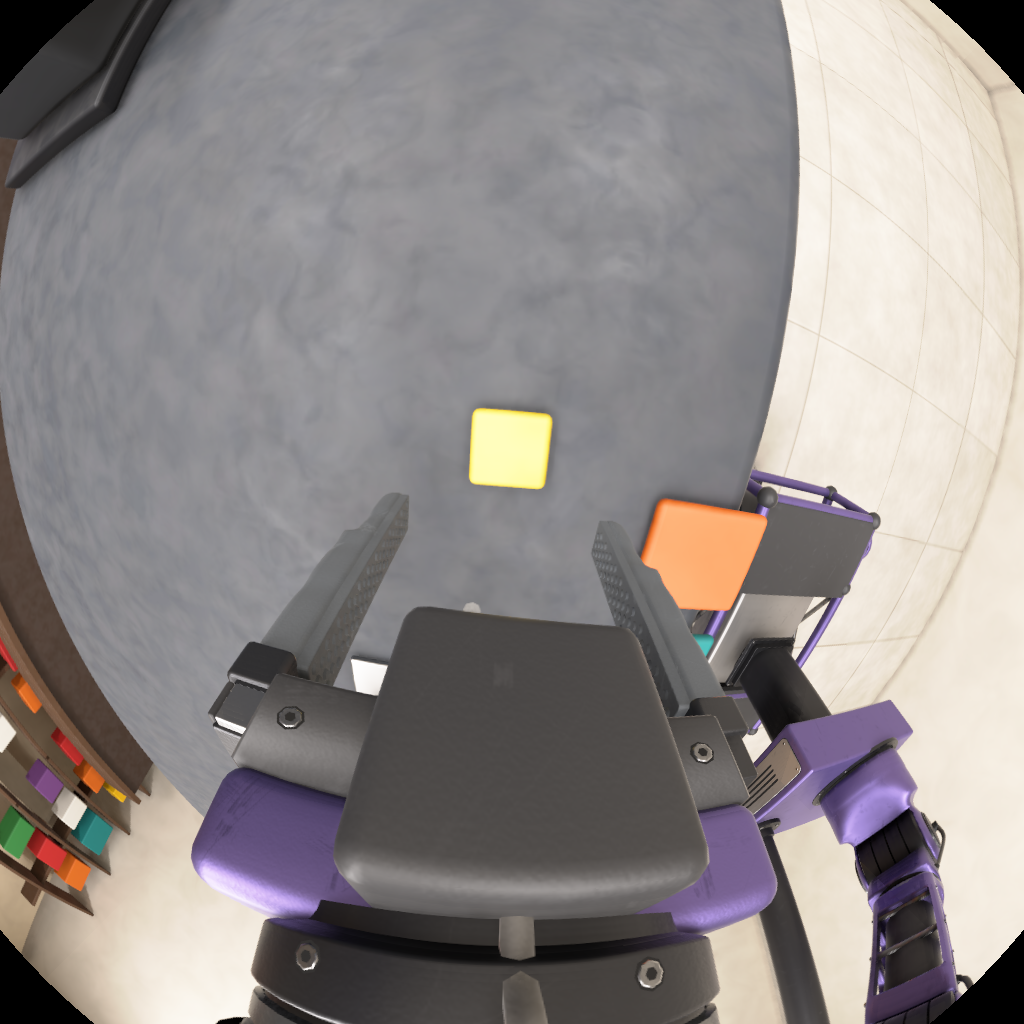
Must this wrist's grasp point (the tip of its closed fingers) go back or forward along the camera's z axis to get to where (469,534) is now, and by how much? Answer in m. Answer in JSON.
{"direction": "forward", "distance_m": 0.112}

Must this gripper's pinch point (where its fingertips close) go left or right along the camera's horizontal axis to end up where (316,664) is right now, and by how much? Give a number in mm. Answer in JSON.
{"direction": "left", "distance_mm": 38}

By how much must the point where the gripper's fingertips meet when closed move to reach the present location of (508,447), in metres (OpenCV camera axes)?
(0.002, -0.046, 0.076)

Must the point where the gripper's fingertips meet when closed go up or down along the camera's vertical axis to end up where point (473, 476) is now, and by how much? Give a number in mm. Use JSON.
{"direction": "up", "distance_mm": 28}

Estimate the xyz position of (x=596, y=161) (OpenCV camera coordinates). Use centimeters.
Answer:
(5.3, -21.9, 17.7)

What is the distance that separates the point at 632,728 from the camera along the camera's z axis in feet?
0.11

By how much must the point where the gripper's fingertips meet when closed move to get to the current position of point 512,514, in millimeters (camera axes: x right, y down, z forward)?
(4, -4, 106)

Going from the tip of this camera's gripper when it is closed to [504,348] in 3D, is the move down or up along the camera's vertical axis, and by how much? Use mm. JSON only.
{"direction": "up", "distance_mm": 105}

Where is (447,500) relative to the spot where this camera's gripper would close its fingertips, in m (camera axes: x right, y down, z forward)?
(-0.040, -0.013, 0.102)

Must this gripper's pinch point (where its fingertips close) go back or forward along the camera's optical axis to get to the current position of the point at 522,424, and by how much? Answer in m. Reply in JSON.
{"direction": "forward", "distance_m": 0.070}

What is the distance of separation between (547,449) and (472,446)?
0.154 ft

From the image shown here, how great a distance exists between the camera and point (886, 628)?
1.40 m

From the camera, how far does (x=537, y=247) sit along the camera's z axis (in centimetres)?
20.3

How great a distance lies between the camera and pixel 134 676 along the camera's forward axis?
389mm

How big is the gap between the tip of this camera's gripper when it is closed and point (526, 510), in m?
0.11

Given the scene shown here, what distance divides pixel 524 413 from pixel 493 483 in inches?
1.94

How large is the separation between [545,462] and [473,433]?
0.160ft

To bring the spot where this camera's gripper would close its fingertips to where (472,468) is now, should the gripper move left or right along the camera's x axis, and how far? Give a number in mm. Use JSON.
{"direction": "left", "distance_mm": 21}

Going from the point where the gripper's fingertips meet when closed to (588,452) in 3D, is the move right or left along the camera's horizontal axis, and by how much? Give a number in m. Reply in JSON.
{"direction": "right", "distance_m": 0.054}

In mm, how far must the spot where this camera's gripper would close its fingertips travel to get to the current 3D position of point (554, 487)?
105
